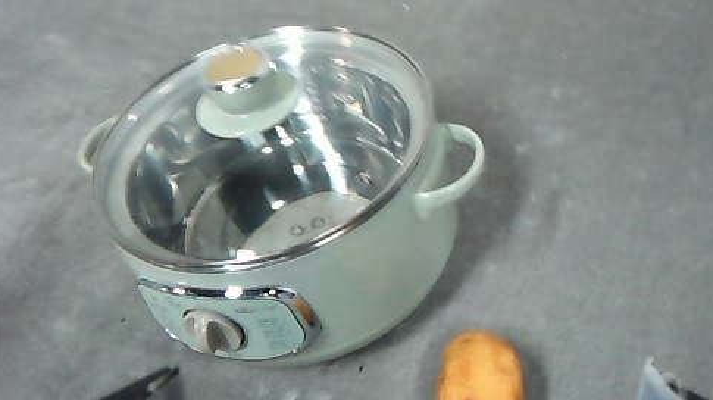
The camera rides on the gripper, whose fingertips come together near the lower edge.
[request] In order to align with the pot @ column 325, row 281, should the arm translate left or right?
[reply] left
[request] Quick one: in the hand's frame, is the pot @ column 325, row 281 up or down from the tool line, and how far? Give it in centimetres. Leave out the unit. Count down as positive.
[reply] 8.9
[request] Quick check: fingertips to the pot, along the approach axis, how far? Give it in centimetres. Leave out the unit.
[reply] 25.7
